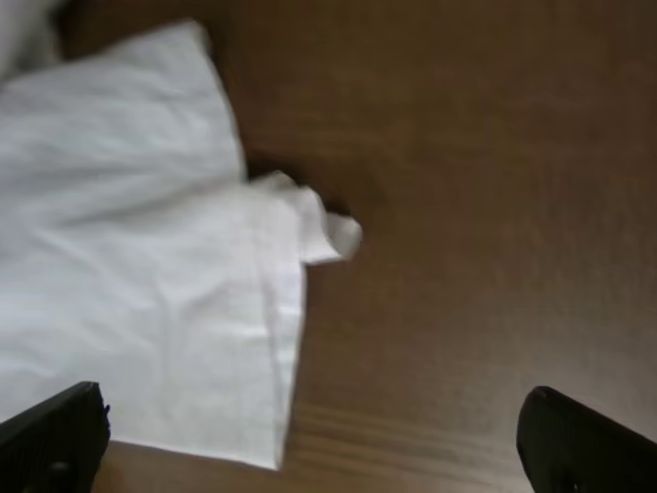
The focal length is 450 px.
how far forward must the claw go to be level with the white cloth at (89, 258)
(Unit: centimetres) About 15.7 centimetres, forward only.
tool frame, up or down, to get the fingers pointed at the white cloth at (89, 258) Move the gripper down.
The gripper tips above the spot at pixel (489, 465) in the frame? Yes.
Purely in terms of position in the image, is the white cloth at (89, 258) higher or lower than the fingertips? The white cloth at (89, 258) is higher in the image.
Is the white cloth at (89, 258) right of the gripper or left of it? Left, no doubt.
